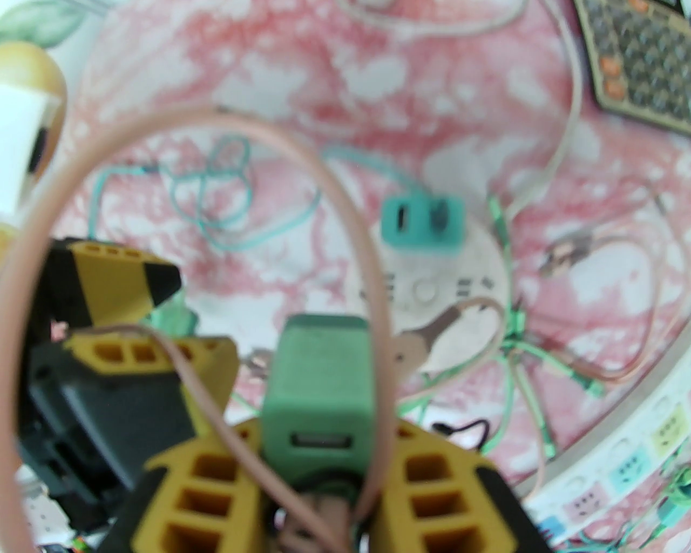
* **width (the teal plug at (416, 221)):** 26 mm
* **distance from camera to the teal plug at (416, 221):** 163 mm
